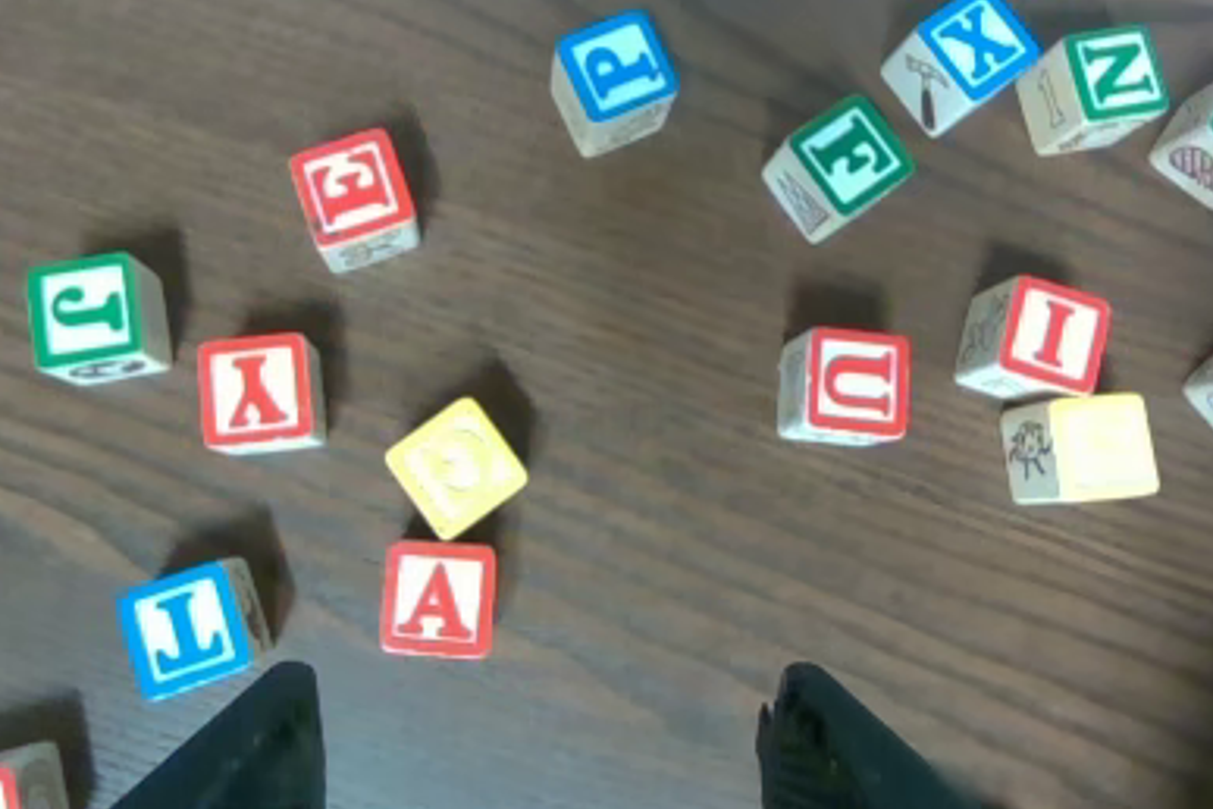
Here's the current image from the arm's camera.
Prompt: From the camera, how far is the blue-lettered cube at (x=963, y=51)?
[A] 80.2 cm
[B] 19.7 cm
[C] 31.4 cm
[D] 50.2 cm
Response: C

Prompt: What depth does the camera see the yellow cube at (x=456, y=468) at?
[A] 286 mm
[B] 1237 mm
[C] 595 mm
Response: A

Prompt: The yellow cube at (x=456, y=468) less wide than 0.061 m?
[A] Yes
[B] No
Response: A

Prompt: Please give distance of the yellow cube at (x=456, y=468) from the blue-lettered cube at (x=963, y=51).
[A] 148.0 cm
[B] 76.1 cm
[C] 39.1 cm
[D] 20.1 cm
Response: D

